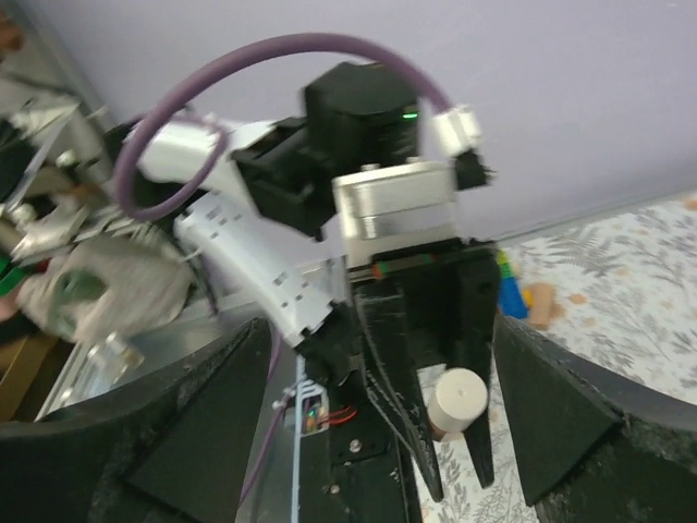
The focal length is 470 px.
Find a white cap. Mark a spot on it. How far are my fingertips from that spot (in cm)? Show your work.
Where the fingertips would meet: at (380, 325), depth ~ 14.9 cm
White cap: at (457, 403), depth ~ 20.9 cm
Ahead = object depth - fingertip depth = 20.9 - 14.9 = 6.0 cm
Right of the fingertips ~ 3.4 cm
Down from the fingertips ~ 4.2 cm
Straight-line distance = sqrt(ahead**2 + right**2 + down**2) = sqrt(6.0**2 + 3.4**2 + 4.2**2) = 8.1 cm
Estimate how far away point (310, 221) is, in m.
0.33
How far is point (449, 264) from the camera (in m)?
0.23
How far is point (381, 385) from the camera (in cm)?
26.9
